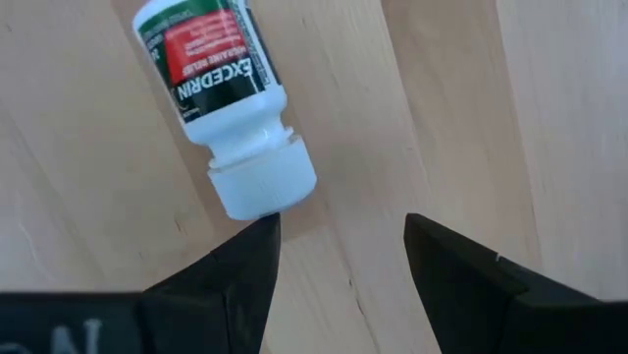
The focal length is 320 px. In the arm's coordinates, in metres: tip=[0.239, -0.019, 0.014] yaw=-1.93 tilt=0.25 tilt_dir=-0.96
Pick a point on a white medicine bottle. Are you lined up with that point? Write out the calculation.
White medicine bottle: at (218, 73)
Going straight down, the gripper lands at: (329, 215)
Gap right in the picture ≈ -0.037 m
Gap up in the picture ≈ 0.050 m
Picture right, in the arm's axes = (cos(yaw), sin(yaw)) = (cos(-1.93), sin(-1.93)) = (-0.352, -0.936)
Picture up, in the arm's axes = (-sin(yaw), cos(yaw)) = (0.936, -0.352)
Move = gap right × picture right + gap up × picture up = -0.037 × (-0.352, -0.936) + 0.050 × (0.936, -0.352) = (0.060, 0.017) m
Goal = tip + move = (0.239, -0.019) + (0.060, 0.017) = (0.299, -0.002) m
Distance to move = √(0.060² + 0.017²) = 0.062 m
Lined up (within 0.02 m)? 0.062 ≥ 0.02, so no
